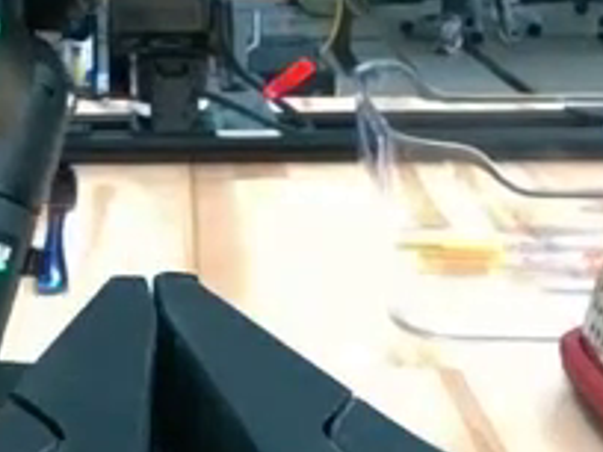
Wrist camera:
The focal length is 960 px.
The z-distance from the camera to pixel (57, 314) is 51 centimetres.
Pixel (311, 172) and pixel (217, 226) differ in depth, and the closer of them is pixel (217, 226).
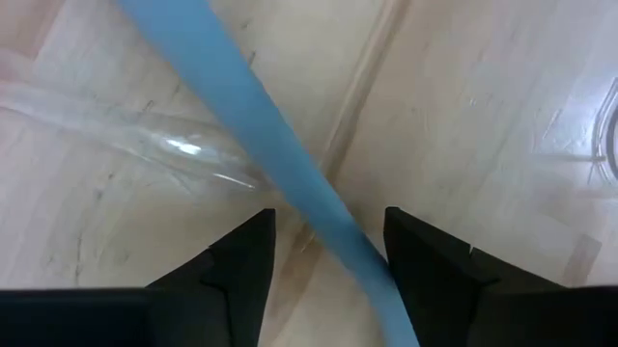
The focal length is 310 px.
The z-distance from the camera to pixel (285, 30) is 11 centimetres.
